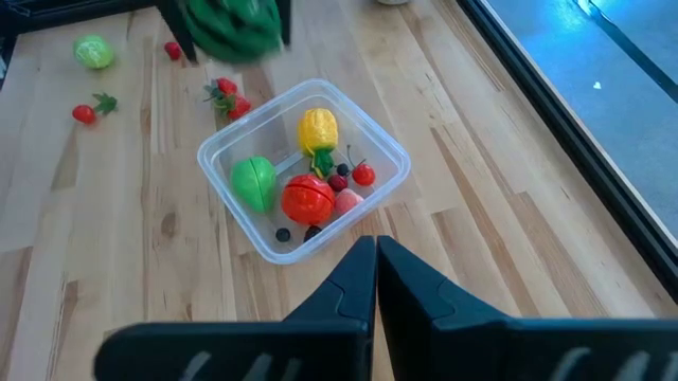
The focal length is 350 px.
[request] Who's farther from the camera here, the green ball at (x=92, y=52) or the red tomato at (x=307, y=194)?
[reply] the green ball
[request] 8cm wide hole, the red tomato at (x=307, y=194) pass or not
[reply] yes
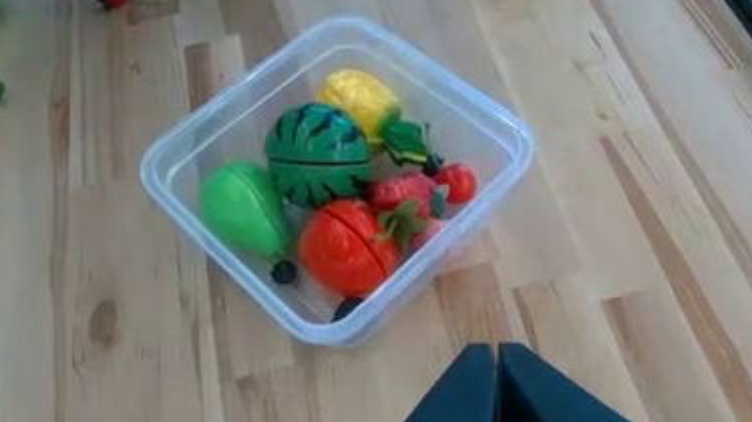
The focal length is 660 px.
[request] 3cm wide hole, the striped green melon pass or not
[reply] no
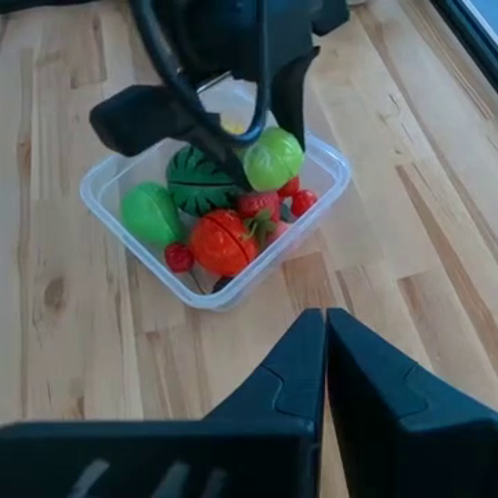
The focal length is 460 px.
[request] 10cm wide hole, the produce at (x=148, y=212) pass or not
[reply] yes
